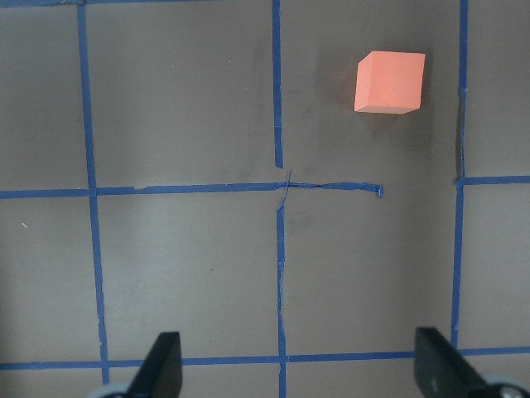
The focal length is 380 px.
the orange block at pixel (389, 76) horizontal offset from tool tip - 122 mm to the right.
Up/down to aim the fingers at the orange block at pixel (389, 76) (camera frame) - Up.
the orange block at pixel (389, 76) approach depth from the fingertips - 287 mm.
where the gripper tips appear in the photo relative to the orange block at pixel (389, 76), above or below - Below.
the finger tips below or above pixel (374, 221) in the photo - Below.
